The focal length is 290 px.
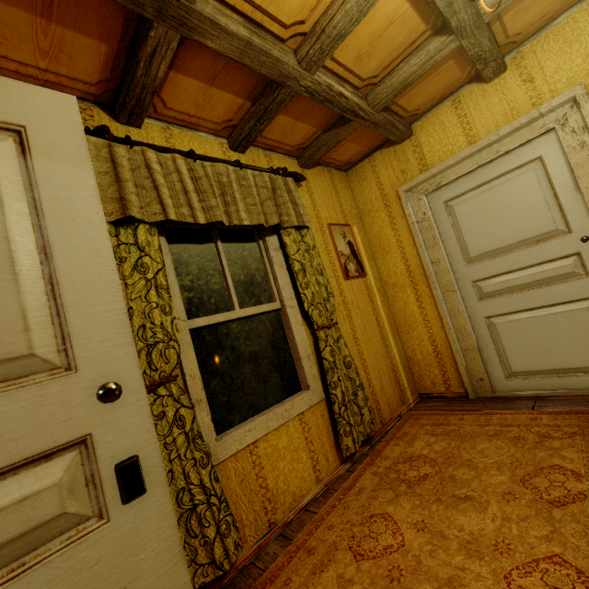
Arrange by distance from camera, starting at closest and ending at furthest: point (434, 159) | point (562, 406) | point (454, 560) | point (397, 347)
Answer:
point (454, 560) → point (562, 406) → point (434, 159) → point (397, 347)

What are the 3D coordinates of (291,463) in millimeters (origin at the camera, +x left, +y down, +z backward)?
(23, 1192, -2078)

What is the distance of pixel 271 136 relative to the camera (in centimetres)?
266

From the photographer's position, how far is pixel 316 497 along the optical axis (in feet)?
7.02

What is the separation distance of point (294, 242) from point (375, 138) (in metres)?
1.66

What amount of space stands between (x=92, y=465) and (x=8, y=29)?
195cm

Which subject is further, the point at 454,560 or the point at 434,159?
the point at 434,159

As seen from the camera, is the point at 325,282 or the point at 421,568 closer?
the point at 421,568

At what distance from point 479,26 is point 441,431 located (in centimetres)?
302

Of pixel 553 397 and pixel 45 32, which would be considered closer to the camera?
pixel 45 32

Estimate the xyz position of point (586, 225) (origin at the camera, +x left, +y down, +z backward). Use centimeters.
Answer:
(-232, -55, -234)

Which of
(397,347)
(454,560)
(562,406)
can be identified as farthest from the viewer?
(397,347)

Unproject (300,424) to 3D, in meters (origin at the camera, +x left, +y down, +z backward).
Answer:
(-0.05, 0.98, -2.22)

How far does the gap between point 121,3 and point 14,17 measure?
1.68 feet

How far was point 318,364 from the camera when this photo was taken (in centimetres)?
252

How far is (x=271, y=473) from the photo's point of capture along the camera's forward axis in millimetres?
1960

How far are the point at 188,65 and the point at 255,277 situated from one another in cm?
144

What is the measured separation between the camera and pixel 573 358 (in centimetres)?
250

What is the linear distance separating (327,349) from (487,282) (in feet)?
5.76

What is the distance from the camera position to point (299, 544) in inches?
67.6

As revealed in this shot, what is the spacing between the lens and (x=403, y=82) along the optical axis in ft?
7.56

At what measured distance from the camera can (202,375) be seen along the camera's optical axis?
6.32 ft

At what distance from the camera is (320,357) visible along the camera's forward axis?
2.55 m
